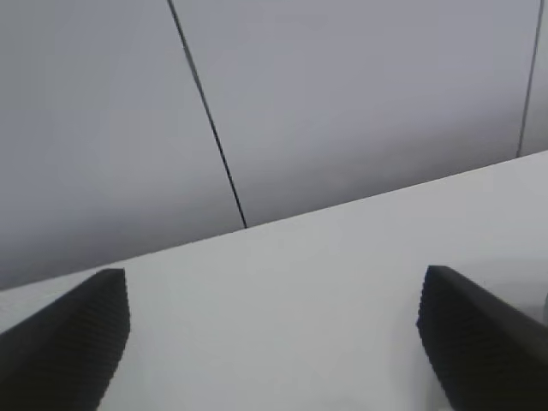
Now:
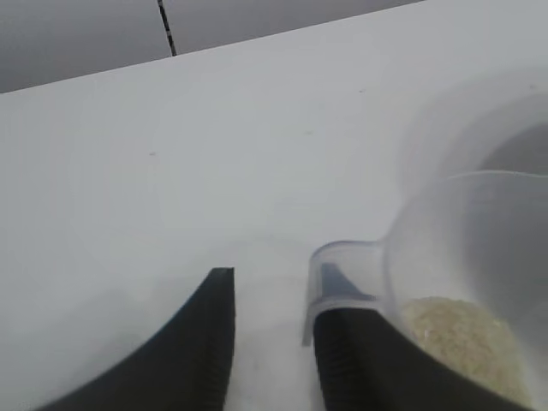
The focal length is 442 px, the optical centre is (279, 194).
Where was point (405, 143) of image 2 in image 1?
[392, 323]
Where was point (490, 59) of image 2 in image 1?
[458, 245]
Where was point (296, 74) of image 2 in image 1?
[320, 254]
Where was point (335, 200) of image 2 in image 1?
[342, 372]
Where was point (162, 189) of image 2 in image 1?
[230, 357]
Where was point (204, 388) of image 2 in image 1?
on the gripper
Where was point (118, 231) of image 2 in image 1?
[203, 391]
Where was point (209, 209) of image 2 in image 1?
[260, 375]
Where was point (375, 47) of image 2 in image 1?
[377, 229]
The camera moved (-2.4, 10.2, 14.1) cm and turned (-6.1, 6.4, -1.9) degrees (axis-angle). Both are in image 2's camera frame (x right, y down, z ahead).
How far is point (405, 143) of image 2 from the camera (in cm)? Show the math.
In image 1: (392, 323)
Lens distortion: small
With the camera's turn undone = (392, 323) rotated by (6.1, -6.4, 1.9) degrees = (335, 274)
Parallax in y = 274 - 143 = 131 px
Pixels from centre = 274 - 194 = 80 px
Depth = (focal length * move down - pixels from centre * move ahead) / parallax = (442 * 10.2 - 80 * 14.1) / 131 = (4508.4 - 1128) / 131 = 3380.4 / 131 = 25.8 cm
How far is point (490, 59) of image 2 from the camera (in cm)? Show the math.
In image 1: (458, 245)
Lens distortion: small
With the camera's turn undone = (458, 245) rotated by (6.1, -6.4, 1.9) degrees = (401, 202)
Parallax in y = 202 - 59 = 143 px
Pixels from centre = 202 - 194 = 8 px
Depth = (focal length * move down - pixels from centre * move ahead) / parallax = (442 * 10.2 - 8 * 14.1) / 143 = (4508.4 - 112.8) / 143 = 4395.6 / 143 = 30.7 cm
